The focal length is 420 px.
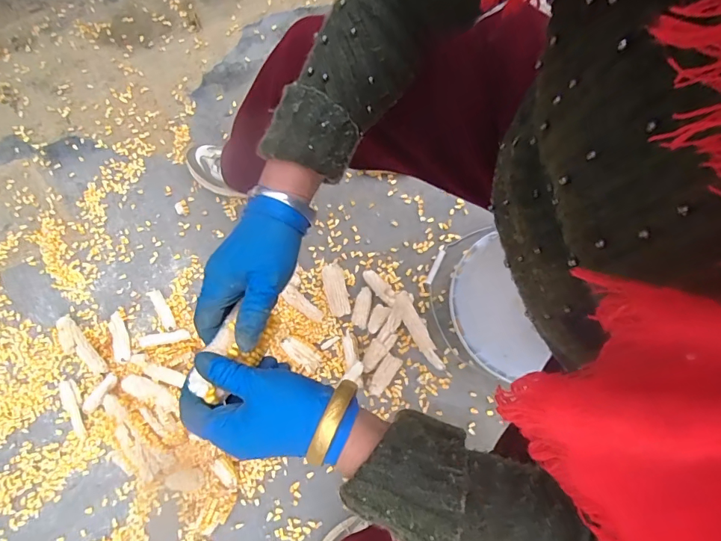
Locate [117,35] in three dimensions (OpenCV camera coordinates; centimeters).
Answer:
(-59.1, -57.1, 98.5)

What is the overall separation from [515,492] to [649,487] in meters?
0.13

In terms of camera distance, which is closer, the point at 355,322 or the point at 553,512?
the point at 553,512

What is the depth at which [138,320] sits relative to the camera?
800 millimetres

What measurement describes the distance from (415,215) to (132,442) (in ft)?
2.23

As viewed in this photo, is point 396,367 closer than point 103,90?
Yes

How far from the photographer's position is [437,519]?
261mm

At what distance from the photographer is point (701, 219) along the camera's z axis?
0.599 ft

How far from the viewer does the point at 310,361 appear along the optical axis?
0.78m

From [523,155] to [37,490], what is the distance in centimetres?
93.3

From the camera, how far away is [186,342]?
0.79 metres

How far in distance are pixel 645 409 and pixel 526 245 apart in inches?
9.22

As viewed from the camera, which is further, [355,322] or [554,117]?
[355,322]

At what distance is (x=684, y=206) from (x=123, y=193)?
3.105 ft

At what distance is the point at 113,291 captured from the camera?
0.81m

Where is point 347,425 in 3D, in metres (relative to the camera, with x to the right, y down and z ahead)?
(-0.010, 0.105, 0.285)

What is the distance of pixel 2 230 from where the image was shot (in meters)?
0.84

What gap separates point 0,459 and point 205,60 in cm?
92.5

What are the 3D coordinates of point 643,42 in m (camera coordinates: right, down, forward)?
(0.119, -0.096, 0.189)

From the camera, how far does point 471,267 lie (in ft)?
2.66

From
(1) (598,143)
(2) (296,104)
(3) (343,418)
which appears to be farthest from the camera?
(2) (296,104)

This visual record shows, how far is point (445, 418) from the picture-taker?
794mm

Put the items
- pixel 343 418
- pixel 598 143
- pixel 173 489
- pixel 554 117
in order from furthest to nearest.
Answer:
pixel 173 489 → pixel 343 418 → pixel 554 117 → pixel 598 143
